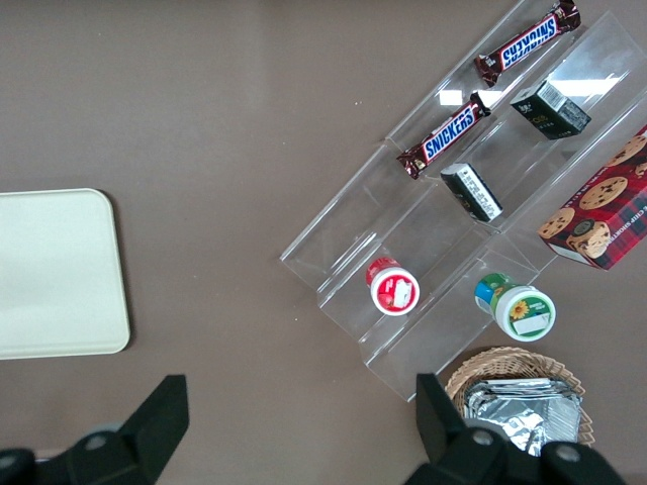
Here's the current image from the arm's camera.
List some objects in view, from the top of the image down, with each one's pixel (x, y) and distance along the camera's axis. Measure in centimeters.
- small black box: [554, 114]; 43.7 cm
- chocolate bar: [414, 160]; 49.9 cm
- chocolate bar: [465, 184]; 43.6 cm
- clear plastic organizer: [381, 210]; 59.6 cm
- red white round container: [393, 289]; 40.1 cm
- green white round container: [525, 312]; 38.5 cm
- wicker basket: [495, 363]; 60.9 cm

